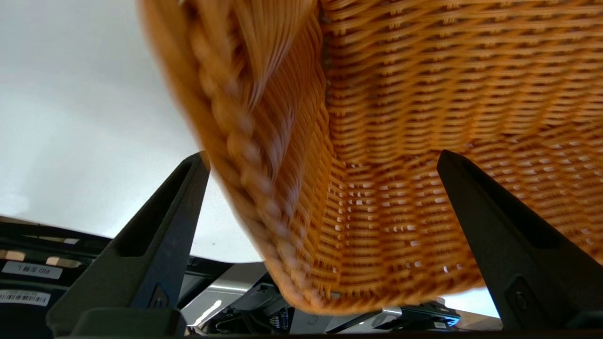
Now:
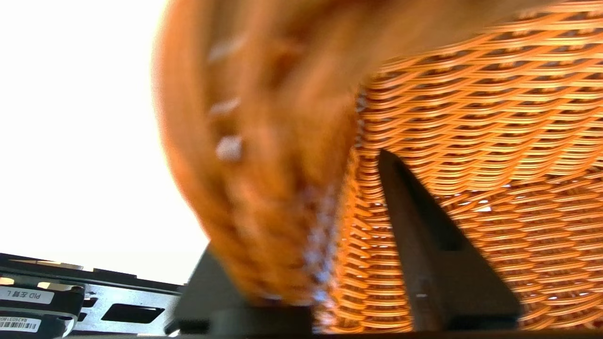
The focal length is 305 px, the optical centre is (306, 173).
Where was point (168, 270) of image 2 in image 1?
hidden
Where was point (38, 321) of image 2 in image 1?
[49, 295]
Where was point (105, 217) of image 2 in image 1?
[118, 180]
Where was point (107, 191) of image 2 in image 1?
[123, 151]
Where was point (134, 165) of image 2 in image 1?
[150, 123]
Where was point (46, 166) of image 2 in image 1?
[69, 124]
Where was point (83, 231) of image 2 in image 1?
[97, 196]
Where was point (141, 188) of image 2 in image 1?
[154, 148]
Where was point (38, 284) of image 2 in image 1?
[48, 259]
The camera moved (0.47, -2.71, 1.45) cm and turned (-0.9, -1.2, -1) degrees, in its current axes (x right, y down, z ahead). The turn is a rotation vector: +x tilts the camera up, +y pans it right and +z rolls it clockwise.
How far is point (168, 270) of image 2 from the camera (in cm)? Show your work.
Match in image 1: hidden, so can't triangulate
Depth ≈ 23.8 cm
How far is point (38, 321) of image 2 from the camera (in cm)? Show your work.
Match in image 1: (49, 295)
Lens distortion: small
Without the rotation = (49, 295) rotated by (0.9, 1.2, 1) degrees = (59, 283)
Disparity in y = 283 - 321 = -38 px
Pixels from centre = 283 - 173 = 110 px
Depth = (focal length · move down - pixels from centre · move ahead) / disparity = (305 · (-2.71) - 110 · 1.45) / (-38) = (-826.55 - 159.5) / (-38) = -986.05 / (-38) = 25.9 cm
